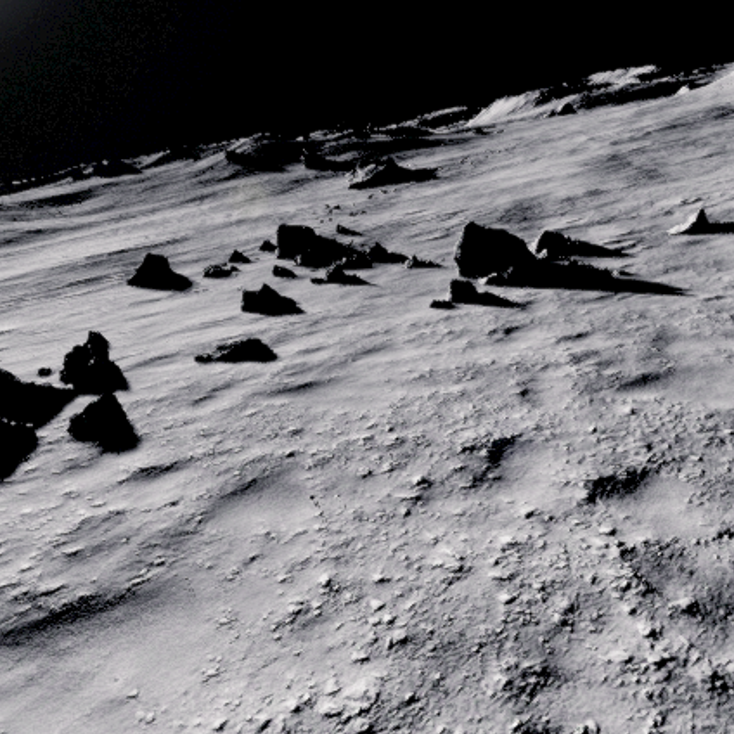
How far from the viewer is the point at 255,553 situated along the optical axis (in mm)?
4079

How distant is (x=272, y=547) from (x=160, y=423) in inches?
129

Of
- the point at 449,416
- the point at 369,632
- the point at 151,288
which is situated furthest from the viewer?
the point at 151,288

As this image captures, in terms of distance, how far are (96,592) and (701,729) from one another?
11.4 feet

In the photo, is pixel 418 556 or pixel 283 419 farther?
pixel 283 419

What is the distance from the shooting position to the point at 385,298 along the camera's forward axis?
12.8 m

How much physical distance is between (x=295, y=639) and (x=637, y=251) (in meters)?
13.0

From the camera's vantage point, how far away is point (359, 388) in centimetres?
709

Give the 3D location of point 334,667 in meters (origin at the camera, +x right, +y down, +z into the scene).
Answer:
(-0.17, 1.52, 3.06)

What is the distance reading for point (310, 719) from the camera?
2.80 m

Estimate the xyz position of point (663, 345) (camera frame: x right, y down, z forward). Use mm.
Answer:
(3861, -321, 7275)

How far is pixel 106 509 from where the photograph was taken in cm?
491

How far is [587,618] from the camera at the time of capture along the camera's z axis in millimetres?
3185

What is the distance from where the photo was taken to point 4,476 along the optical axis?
581 cm

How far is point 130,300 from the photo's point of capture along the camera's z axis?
18.0 m

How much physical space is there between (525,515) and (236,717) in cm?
225

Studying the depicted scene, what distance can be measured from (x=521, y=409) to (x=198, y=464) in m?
3.32

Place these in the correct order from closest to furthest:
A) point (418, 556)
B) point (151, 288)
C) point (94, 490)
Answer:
1. point (418, 556)
2. point (94, 490)
3. point (151, 288)

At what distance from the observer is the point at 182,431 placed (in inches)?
252

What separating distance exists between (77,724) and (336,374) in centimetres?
521

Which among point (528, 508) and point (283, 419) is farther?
point (283, 419)

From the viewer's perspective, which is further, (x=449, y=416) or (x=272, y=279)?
(x=272, y=279)

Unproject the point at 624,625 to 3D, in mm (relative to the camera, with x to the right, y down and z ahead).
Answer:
(1349, 1335, 3119)
